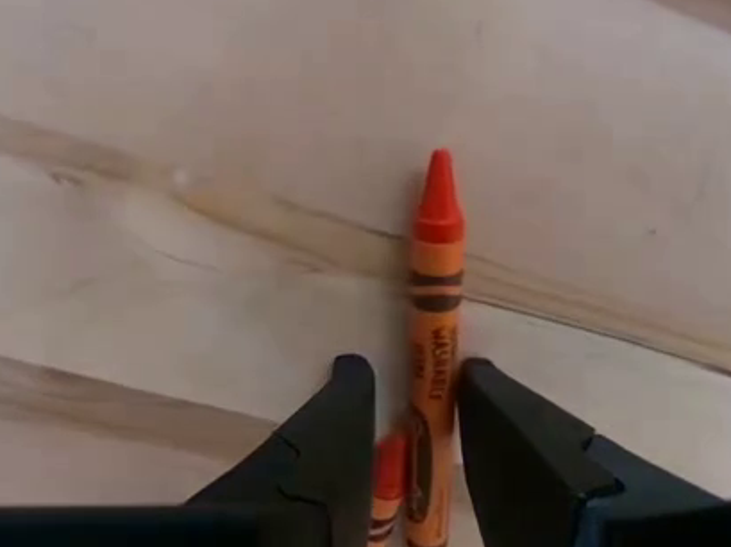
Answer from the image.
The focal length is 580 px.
| horizontal and vertical end effector correction for the orange crayon at pixel (436, 247) (metres; use signs: + is right and down) | [0.000, -0.029] |
| alignment offset from the tool axis to the red-orange crayon at pixel (394, 446) (metres; use signs: + is right and down) | [-0.006, 0.011] |
| the red-orange crayon at pixel (394, 446) camera depth (metres) | 0.109 |
